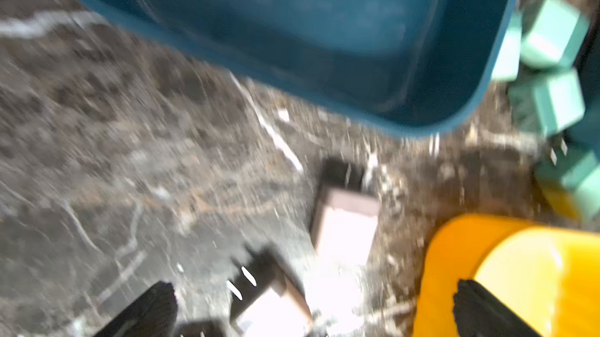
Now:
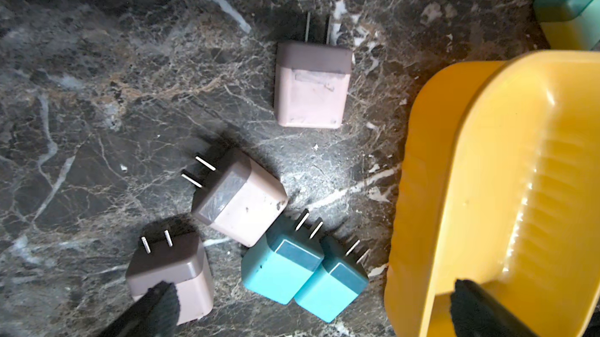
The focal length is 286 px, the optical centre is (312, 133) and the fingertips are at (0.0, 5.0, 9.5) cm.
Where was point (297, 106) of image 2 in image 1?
[331, 237]
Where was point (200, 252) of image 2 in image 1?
out of view
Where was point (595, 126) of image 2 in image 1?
out of view
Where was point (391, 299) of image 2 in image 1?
out of view
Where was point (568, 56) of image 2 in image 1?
[565, 234]
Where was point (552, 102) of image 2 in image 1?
[559, 266]
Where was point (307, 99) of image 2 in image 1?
[340, 233]
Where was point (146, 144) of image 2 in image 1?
[203, 249]
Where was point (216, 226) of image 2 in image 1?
out of view
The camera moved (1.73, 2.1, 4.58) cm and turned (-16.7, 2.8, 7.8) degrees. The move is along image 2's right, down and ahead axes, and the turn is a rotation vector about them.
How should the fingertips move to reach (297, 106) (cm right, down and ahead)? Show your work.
In image 1: (331, 237)
Lens distortion: small, but non-square pixels can throw off triangulation
Depth ≈ 16.1 cm
Right of the camera = (x - centre x) × depth / focal length = (297 - 312) × 16.1 / 286 = -0.8 cm
Down from the camera = (y - centre y) × depth / focal length = (106 - 133) × 16.1 / 286 = -1.5 cm
From the fingertips = (right, down, depth) - fingertips = (-0.8, -1.5, 16.1) - (0.0, 5.0, 9.5) = (-0.8, -6.5, 6.6) cm
Between the fingers? no
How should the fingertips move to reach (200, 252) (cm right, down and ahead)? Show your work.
In image 1: out of view, so can't triangulate
Depth ≈ 18.5 cm
Right of the camera ≈ -7.2 cm
Down from the camera ≈ 7.3 cm
From the fingertips = (right, down, depth) - fingertips = (-7.2, 7.3, 18.5) - (0.0, 5.0, 9.5) = (-7.2, 2.3, 9.0) cm
Between the fingers? no
